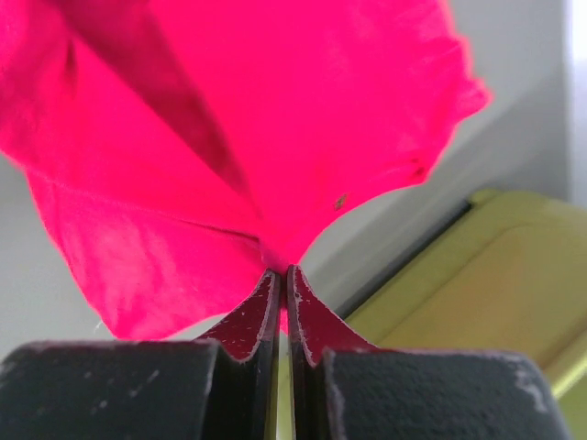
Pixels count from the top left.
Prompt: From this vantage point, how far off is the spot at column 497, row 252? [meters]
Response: 0.296 meters

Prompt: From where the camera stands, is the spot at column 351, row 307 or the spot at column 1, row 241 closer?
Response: The spot at column 1, row 241

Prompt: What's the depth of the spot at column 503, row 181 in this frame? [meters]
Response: 0.376 meters

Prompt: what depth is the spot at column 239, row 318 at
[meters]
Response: 0.089 meters

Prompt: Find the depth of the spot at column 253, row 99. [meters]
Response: 0.204 meters

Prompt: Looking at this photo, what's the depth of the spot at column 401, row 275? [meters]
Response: 0.336 meters

